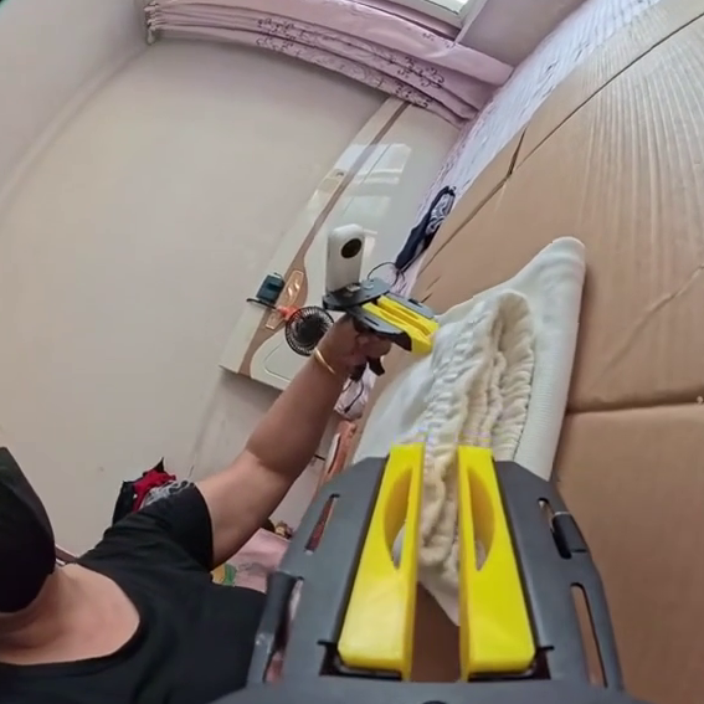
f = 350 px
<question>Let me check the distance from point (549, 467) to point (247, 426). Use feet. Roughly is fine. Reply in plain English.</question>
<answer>Point (247, 426) lies at a distance from point (549, 467) of about 7 feet.</answer>
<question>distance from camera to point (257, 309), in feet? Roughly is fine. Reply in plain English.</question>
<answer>The camera sees point (257, 309) at a depth of 8 feet.</answer>
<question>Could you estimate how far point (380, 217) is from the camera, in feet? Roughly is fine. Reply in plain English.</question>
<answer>In this image, the depth of point (380, 217) is roughly 8 feet.</answer>
